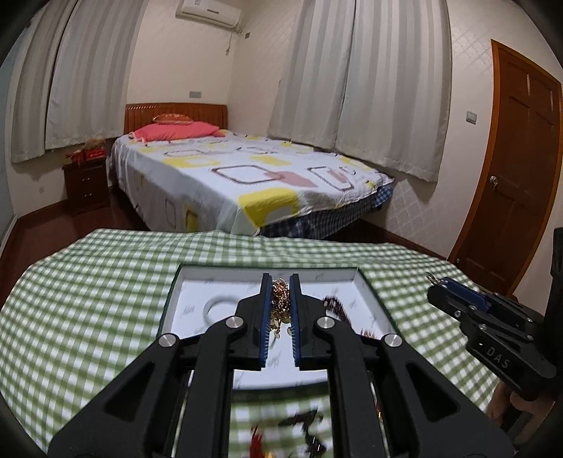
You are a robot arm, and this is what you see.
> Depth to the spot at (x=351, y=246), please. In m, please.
Roughly 0.578 m.
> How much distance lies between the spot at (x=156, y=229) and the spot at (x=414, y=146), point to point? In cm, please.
Approximately 175.7 cm.
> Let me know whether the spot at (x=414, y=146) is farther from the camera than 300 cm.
no
